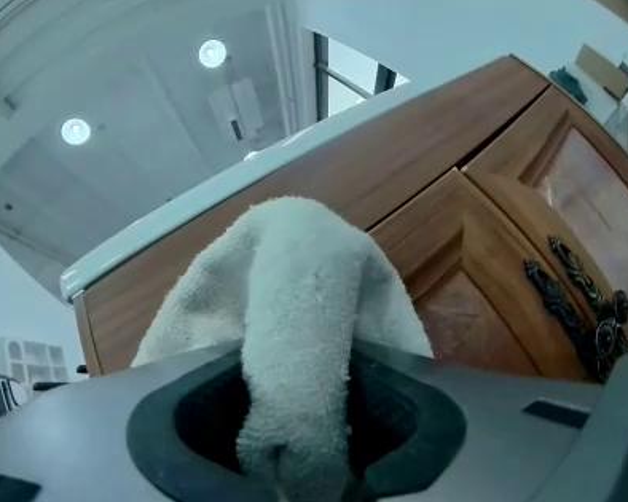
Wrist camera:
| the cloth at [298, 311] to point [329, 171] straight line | 11.6 cm. |
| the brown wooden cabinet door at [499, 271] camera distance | 13.6 cm. |
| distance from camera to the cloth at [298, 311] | 7.8 cm. |
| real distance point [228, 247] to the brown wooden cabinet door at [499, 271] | 16.0 cm. |
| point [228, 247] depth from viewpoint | 9.9 cm. |
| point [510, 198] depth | 15.2 cm. |
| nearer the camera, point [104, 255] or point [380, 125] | Point [104, 255]. |
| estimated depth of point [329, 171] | 16.4 cm. |
